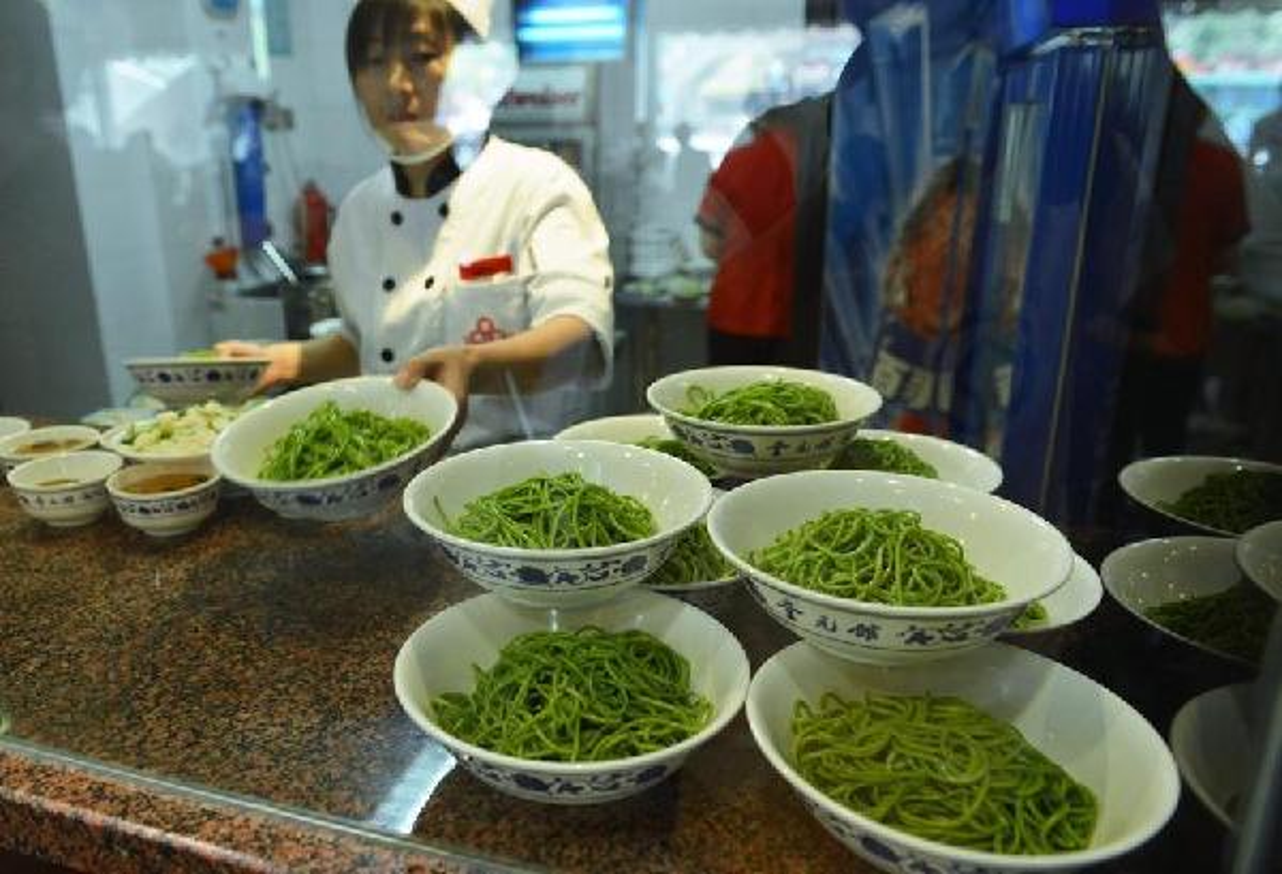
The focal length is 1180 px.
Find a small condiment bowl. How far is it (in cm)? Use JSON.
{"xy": [167, 496], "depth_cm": 96.6}
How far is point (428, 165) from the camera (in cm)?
128.9
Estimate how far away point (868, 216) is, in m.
1.28
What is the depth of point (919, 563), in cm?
70.7
